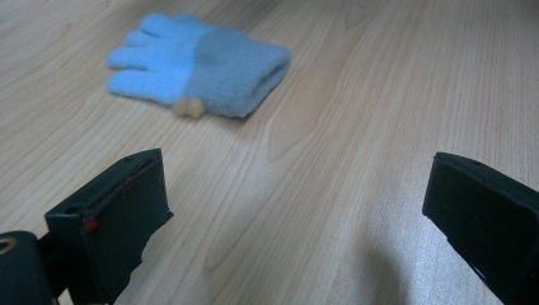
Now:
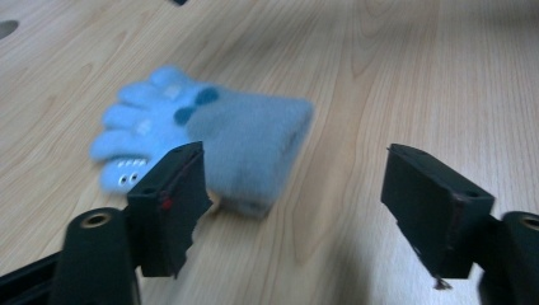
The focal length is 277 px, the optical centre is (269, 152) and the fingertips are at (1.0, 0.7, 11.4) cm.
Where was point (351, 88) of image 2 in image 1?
[342, 36]
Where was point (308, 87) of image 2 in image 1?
[303, 32]
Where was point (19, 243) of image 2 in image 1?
[30, 129]
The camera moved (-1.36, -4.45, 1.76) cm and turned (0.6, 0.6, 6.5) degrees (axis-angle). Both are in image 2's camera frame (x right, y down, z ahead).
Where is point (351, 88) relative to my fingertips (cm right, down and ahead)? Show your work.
Same point in image 1: (342, 36)
Lens distortion: small
Without the rotation = (342, 36) rotated by (-0.6, -0.6, -6.5) degrees = (325, 32)
Parallax in y = 32 - 88 = -56 px
Pixels from centre = 32 - 152 = -120 px
Depth = (focal length * move down - pixels from centre * move ahead) / parallax = (277 * (-4.45) - (-120) * 1.76) / (-56) = (-1232.65 - (-211.2)) / (-56) = -1021.45 / (-56) = 18.2 cm
Right of the camera = (x - centre x) * depth / focal length = (351 - 269) * 18.2 / 277 = 5.4 cm
Down from the camera = (y - centre y) * depth / focal length = (88 - 152) * 18.2 / 277 = -4.2 cm
From the fingertips = (right, down, depth) - fingertips = (5.4, -4.2, 18.2) - (1.0, 0.7, 11.4) = (4.4, -4.9, 6.8) cm
Would closing now pinch that exact spot? no
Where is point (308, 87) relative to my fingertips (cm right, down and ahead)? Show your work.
Same point in image 1: (303, 32)
Lens distortion: small
Without the rotation = (303, 32) rotated by (-0.6, -0.6, -6.5) degrees = (286, 33)
Parallax in y = 33 - 87 = -54 px
Pixels from centre = 33 - 152 = -119 px
Depth = (focal length * move down - pixels from centre * move ahead) / parallax = (277 * (-4.45) - (-119) * 1.76) / (-54) = (-1232.65 - (-209.44)) / (-54) = -1023.21 / (-54) = 18.9 cm
Right of the camera = (x - centre x) * depth / focal length = (308 - 269) * 18.9 / 277 = 2.7 cm
Down from the camera = (y - centre y) * depth / focal length = (87 - 152) * 18.9 / 277 = -4.4 cm
From the fingertips = (right, down, depth) - fingertips = (2.7, -4.4, 18.9) - (1.0, 0.7, 11.4) = (1.7, -5.1, 7.5) cm
Would closing now pinch that exact spot? no
